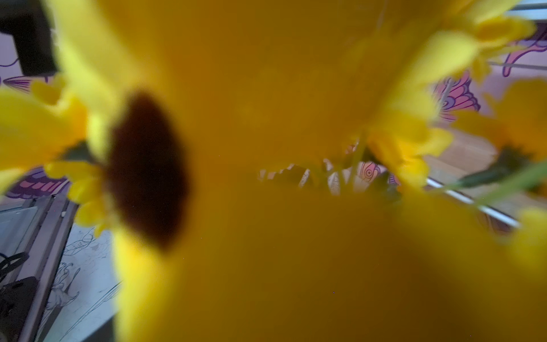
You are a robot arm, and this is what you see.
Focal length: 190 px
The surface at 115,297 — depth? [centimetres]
27.9
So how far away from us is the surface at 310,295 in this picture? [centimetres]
4.8
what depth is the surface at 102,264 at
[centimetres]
31.9
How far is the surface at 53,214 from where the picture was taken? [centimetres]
39.3
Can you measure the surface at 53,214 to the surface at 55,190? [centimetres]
8.1
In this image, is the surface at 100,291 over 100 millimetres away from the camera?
Yes.
